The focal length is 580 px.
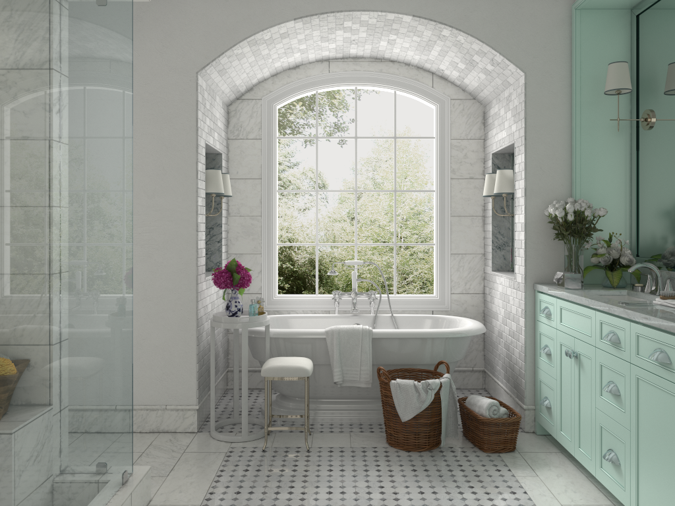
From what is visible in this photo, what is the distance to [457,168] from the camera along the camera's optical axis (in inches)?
223

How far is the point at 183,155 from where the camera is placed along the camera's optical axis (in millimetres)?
4455

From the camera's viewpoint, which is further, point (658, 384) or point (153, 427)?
point (153, 427)

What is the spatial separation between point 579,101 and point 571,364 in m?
1.97

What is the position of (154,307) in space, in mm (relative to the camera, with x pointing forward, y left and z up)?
(4455, 1395, -602)

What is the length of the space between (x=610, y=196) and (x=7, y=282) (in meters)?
4.01

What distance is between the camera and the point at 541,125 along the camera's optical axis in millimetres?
4456

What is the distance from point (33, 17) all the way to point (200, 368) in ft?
9.81

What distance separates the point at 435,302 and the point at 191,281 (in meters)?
2.41

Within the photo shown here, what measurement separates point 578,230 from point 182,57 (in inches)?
127

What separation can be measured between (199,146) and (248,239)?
1397 millimetres

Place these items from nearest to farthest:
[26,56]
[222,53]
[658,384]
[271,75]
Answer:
[26,56] < [658,384] < [222,53] < [271,75]

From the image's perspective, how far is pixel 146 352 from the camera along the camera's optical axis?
446 centimetres

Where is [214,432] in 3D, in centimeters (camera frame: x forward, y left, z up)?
(435, 91, -152)

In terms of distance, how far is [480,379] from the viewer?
18.6 feet

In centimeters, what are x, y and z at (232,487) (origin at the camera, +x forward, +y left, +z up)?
(352, 63, -156)

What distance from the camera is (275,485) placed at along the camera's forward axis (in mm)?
3547

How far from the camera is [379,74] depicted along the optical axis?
5.66 metres

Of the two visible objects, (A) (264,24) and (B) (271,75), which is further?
(B) (271,75)

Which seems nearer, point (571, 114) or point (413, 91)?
point (571, 114)

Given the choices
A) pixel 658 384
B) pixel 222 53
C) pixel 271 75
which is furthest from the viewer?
pixel 271 75

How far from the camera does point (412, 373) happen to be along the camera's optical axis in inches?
185

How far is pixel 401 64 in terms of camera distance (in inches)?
223
